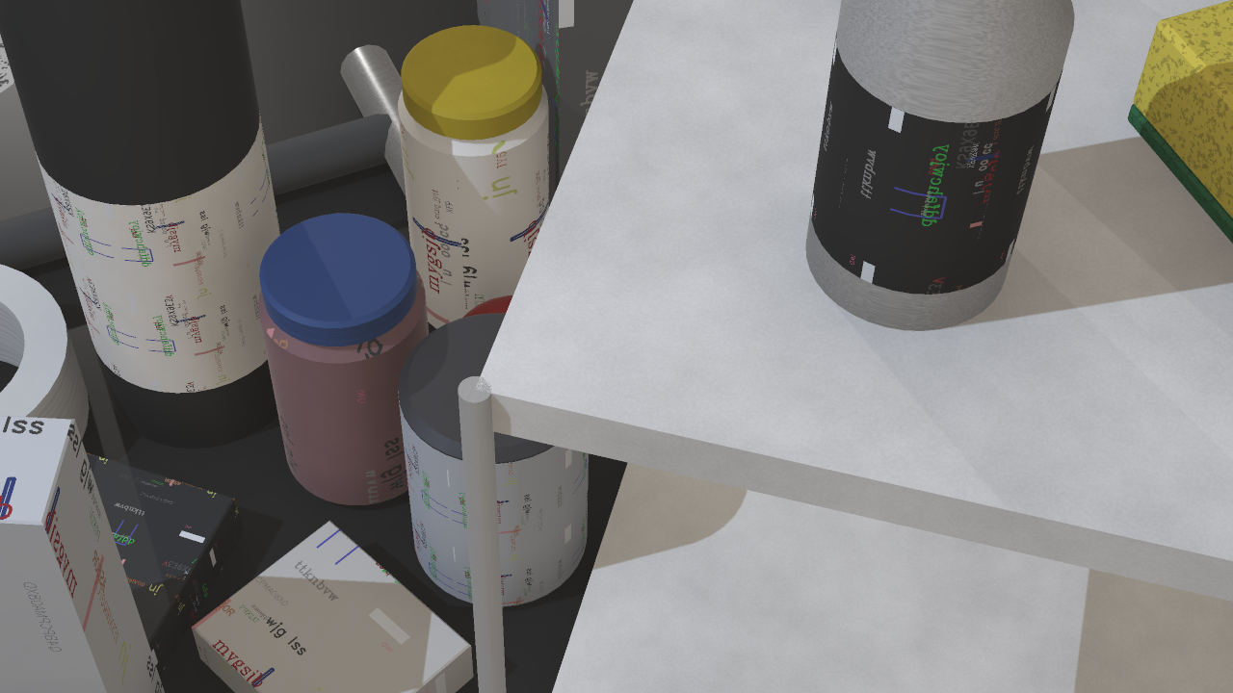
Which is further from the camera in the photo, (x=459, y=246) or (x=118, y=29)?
(x=459, y=246)

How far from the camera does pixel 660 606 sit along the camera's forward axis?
76.5cm

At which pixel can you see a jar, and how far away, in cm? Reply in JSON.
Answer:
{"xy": [342, 351], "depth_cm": 73.2}

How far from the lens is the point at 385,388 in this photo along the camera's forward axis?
753 millimetres

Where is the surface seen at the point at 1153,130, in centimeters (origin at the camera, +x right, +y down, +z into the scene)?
(15.7, -6.3, 54.6)

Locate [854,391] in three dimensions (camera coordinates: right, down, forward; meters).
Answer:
(0.062, 0.012, 0.489)

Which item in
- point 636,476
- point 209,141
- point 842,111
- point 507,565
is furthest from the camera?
point 636,476

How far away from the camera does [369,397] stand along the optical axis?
752 mm

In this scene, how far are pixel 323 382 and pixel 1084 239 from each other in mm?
332

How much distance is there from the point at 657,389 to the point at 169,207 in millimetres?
299

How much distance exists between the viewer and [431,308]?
0.86 meters

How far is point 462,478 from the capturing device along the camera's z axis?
0.71 m

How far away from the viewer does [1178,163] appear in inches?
21.20

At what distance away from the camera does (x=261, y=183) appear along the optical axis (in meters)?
0.75

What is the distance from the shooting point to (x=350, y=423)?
762mm

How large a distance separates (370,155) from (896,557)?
33.6 centimetres

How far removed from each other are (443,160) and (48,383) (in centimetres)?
19.3

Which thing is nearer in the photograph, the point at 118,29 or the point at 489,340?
the point at 118,29
